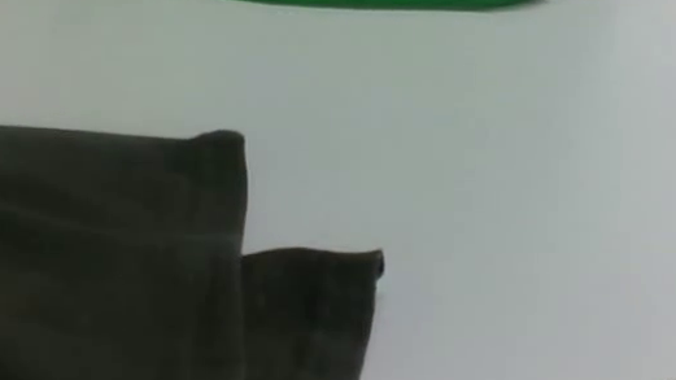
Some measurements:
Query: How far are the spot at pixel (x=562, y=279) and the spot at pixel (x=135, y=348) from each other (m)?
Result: approx. 0.156 m
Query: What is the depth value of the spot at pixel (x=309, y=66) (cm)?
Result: approx. 57.1 cm
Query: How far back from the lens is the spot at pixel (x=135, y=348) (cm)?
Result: approx. 36.4 cm
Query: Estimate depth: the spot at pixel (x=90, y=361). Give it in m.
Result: approx. 0.361 m
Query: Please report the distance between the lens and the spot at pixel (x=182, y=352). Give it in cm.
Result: approx. 36.1 cm
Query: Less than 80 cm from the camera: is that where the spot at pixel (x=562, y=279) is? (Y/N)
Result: Y
